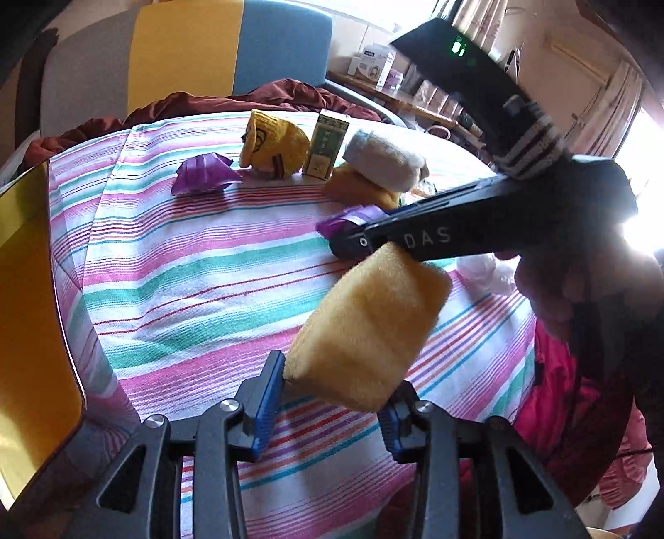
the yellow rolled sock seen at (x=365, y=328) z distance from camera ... 8cm
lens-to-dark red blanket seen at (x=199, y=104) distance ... 30cm
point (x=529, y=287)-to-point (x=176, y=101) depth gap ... 19cm
